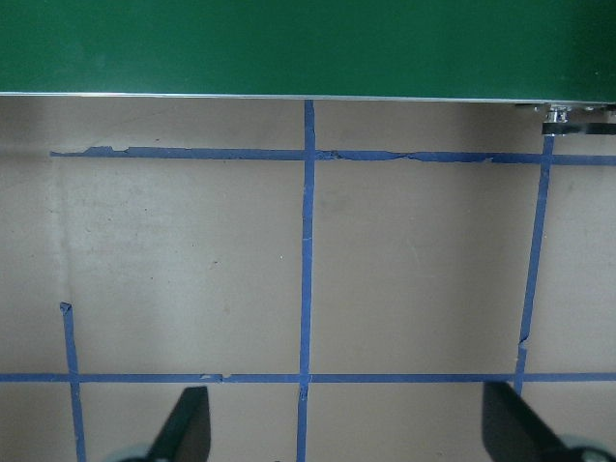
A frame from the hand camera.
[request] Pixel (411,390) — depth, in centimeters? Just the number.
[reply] 50
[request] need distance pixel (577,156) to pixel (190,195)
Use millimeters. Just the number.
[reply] 396
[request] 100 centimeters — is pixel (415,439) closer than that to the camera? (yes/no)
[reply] Yes.
